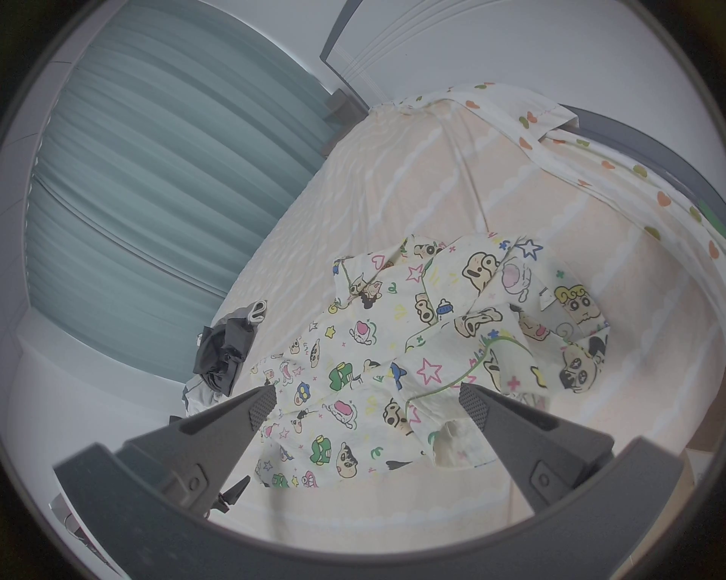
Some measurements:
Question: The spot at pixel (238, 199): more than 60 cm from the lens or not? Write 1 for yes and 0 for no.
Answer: 1

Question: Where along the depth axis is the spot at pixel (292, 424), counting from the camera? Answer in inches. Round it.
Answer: 12

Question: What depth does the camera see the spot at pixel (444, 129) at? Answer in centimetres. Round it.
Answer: 23

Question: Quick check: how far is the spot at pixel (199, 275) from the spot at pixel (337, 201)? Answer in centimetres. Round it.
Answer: 151

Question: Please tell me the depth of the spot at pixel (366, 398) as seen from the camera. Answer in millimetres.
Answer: 234

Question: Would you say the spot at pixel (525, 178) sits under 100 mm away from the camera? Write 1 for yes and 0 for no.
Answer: 0

